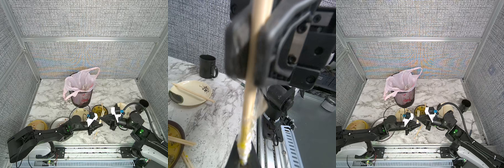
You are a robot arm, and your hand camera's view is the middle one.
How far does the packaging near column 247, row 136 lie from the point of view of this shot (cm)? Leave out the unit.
6.1

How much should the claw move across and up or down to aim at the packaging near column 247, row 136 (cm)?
0.4 to the right and 3.3 up

